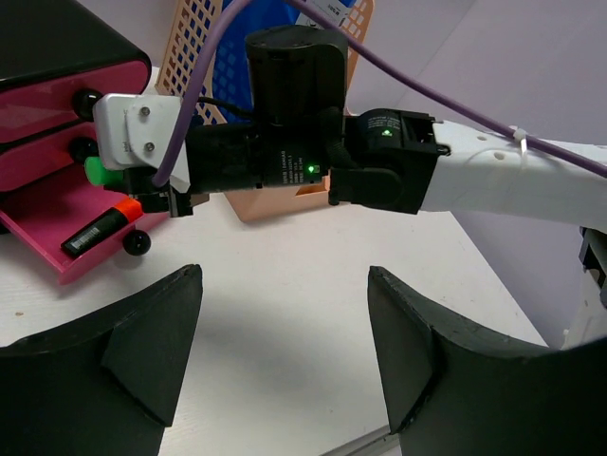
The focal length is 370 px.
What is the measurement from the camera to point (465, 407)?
0.203 feet

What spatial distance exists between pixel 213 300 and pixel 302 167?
0.240m

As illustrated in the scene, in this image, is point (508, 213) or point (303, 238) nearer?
point (508, 213)

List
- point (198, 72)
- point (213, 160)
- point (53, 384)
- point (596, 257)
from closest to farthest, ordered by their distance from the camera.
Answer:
point (53, 384) < point (198, 72) < point (213, 160) < point (596, 257)

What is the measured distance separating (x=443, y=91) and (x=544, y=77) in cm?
23.7

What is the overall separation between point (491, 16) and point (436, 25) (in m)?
0.122

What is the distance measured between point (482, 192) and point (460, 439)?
0.823 feet

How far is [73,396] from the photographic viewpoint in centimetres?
6.5

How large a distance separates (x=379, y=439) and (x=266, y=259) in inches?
10.59

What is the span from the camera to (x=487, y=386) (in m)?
0.054

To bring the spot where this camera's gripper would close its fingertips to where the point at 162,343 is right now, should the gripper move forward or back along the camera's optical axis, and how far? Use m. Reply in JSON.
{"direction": "back", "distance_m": 0.042}

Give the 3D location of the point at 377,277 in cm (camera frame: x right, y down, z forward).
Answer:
(2.9, 1.6, 13.2)

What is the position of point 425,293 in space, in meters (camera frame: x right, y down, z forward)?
(0.229, 0.109, 0.658)

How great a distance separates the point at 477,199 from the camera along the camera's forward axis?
11.28 inches

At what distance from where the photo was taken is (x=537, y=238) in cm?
79.5

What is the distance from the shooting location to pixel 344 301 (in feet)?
1.820

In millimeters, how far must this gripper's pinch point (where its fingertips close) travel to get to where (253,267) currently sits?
372

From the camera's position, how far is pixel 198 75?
18.9 centimetres

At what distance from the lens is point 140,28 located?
0.657 m

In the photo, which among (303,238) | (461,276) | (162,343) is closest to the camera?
(162,343)

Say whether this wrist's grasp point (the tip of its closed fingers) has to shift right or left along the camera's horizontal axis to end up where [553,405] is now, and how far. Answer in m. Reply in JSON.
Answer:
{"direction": "right", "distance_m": 0.037}

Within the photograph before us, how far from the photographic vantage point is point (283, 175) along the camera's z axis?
0.286 m

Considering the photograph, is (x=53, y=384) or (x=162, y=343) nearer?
(x=53, y=384)

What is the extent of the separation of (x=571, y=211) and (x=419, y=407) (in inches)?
10.99

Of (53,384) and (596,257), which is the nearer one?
(53,384)

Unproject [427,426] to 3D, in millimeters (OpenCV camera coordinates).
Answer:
(28, 42, 80)

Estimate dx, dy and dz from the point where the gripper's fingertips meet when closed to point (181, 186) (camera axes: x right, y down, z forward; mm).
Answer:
(-74, -48, 108)
